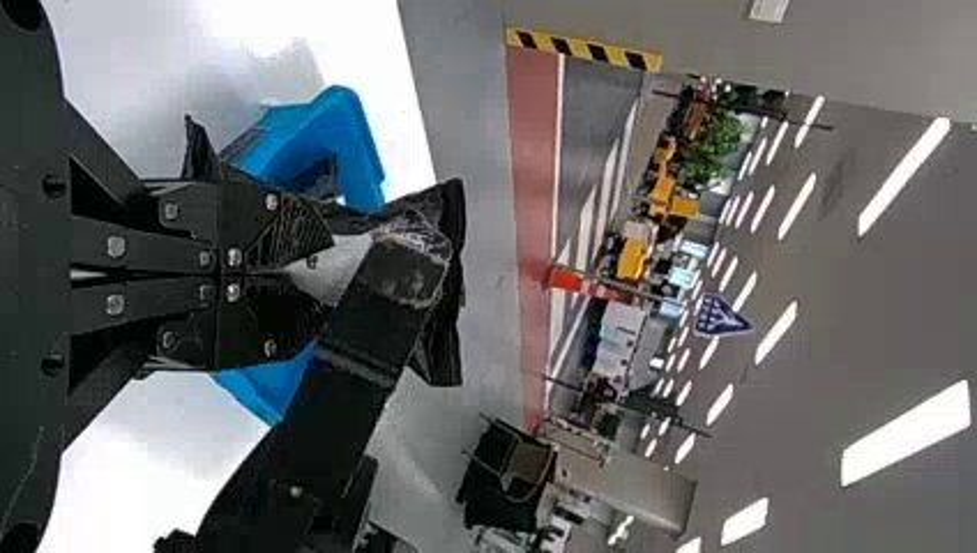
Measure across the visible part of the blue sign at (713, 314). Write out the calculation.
Real size ≈ 36.8 cm
Opposite edges: (697, 314), (740, 314)
Size in pixels = 740 − 697 = 43 px
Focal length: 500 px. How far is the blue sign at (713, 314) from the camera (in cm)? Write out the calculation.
Depth = focal length × real size ÷ size in pixels = 500 × 36.8 ÷ 43 = 427.9 cm
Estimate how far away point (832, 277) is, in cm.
475.8
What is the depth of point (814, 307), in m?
4.949
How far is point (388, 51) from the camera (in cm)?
55.7
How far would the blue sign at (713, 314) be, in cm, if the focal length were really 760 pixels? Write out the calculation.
Depth = focal length × real size ÷ size in pixels = 760 × 36.8 ÷ 43 = 650.4 cm
